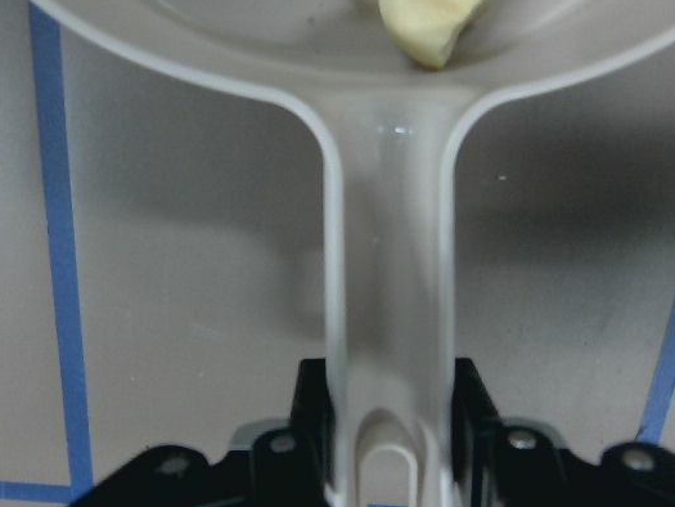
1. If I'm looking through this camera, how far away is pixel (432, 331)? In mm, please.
146 mm
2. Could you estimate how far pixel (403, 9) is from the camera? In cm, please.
16.4 cm
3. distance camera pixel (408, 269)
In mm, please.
152 mm
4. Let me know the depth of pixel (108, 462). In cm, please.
25.5 cm
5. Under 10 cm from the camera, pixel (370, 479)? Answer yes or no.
no
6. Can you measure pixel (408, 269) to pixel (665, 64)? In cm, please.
12.4 cm
